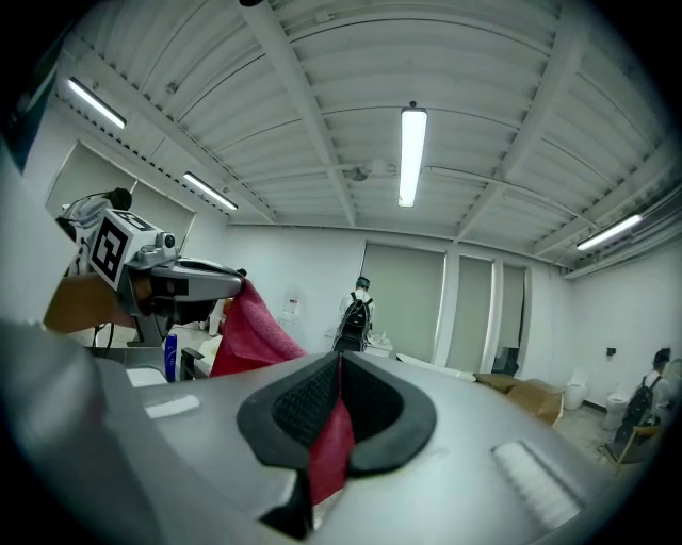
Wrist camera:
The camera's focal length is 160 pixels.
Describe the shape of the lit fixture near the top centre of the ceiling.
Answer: The light fixture is a long, narrow rectangle.
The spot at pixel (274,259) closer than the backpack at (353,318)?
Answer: no
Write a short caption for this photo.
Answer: A gripper holds red cloth in a white room while people work in the background.
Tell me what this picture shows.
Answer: A fisheye view from a gripper shows red fabric between its dark jaws, another gripper-like device with a black-and-white marker cube on the left, and people in a white room with ceiling lights.
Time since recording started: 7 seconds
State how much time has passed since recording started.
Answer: 7 seconds have passed since recording started.
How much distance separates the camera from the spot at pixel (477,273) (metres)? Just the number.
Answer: 2.36
